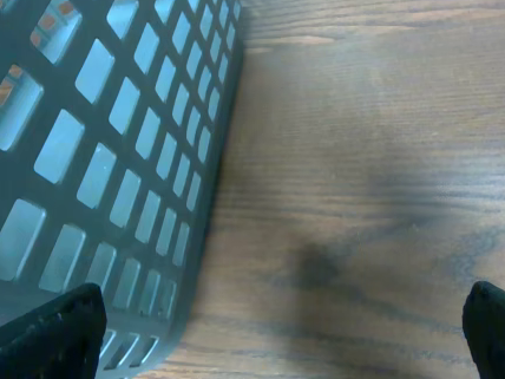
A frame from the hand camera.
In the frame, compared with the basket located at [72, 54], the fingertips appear lower.
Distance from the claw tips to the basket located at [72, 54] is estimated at 0.113 m.
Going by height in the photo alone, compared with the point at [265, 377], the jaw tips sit higher.
